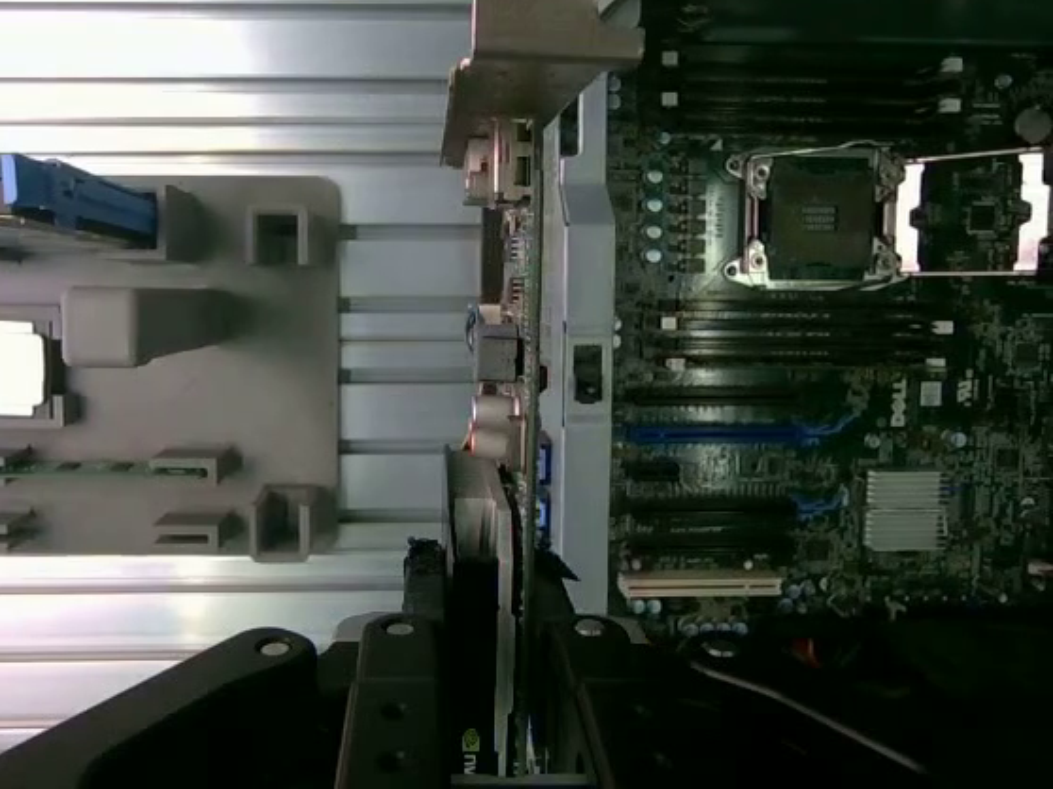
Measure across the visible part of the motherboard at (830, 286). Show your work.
Real size ~ 30.4 cm
Edge pixels: (830, 53), (830, 614)
Apparent size = 614 - 53 = 561 px
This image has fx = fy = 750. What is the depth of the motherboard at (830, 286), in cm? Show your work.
Depth = focal length * real size / apparent size = 750 * 30.4 / 561 = 40.6 cm
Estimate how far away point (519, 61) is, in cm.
11.0
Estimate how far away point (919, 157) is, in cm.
39.2
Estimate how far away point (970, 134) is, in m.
0.395
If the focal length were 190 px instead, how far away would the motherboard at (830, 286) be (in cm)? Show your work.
Depth = focal length * real size / apparent size = 190 * 30.4 / 561 = 10.3 cm
